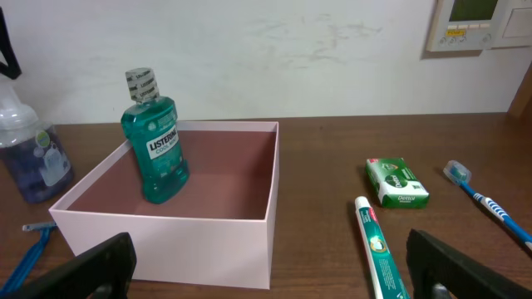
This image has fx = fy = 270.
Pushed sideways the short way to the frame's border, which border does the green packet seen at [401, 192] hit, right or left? right
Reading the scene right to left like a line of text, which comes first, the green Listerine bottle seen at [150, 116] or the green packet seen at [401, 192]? the green packet
